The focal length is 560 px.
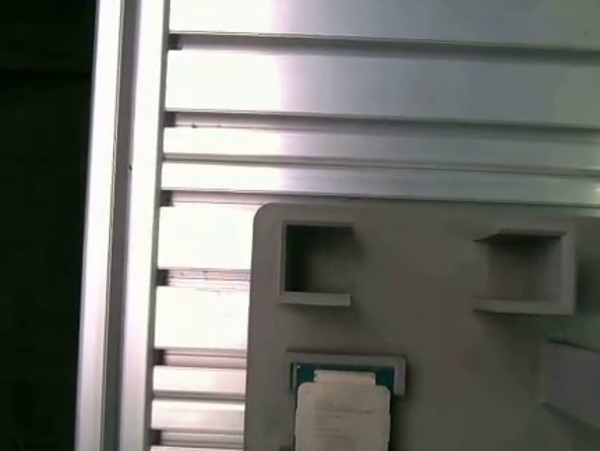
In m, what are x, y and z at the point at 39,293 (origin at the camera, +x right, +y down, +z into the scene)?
(-0.532, 0.141, 1.144)

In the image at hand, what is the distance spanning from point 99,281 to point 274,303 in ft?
0.291

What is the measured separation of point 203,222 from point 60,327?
0.981 m

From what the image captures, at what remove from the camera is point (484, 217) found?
0.884ft

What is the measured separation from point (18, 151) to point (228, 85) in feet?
3.421

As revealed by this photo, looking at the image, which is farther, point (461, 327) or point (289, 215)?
point (461, 327)

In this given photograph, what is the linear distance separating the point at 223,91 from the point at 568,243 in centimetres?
17.9

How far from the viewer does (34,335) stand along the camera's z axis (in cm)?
113.4

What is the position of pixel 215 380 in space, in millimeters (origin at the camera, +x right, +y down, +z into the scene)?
(-42, 77, 273)

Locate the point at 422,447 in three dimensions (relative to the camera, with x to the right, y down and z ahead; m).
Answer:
(0.059, 0.107, 0.258)

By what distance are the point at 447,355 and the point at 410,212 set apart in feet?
0.234

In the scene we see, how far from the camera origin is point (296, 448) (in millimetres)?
246

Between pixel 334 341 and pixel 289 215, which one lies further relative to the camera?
pixel 334 341

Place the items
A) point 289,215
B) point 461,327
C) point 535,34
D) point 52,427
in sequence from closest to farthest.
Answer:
point 289,215
point 461,327
point 535,34
point 52,427

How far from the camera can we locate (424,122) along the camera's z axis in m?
0.282

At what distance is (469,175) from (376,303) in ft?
0.264

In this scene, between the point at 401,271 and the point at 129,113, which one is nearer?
the point at 401,271

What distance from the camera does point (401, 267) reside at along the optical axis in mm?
268

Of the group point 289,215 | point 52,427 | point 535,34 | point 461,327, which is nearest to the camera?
point 289,215

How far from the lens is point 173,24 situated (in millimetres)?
292

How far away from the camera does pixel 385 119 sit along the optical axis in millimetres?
283

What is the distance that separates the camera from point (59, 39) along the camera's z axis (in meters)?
1.184

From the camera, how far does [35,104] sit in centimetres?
118.1
